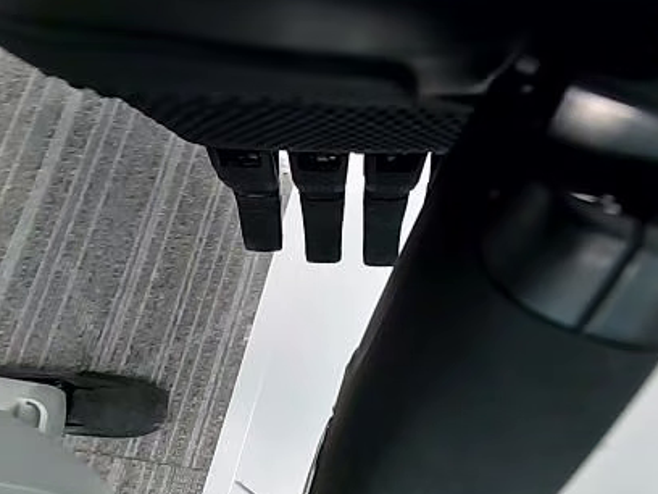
The camera sees the surface at [418, 449] at a depth of sixty-one millimetres.
The segment joining the surface at [166, 368] and the surface at [418, 449] has a length of five hundred ninety millimetres.
In this image, the depth of the surface at [116, 341] is roughly five hundred seventy-eight millimetres.
Measured in 3D, the distance from the surface at [387, 409] to the surface at [166, 268] is five hundred ninety-three millimetres.
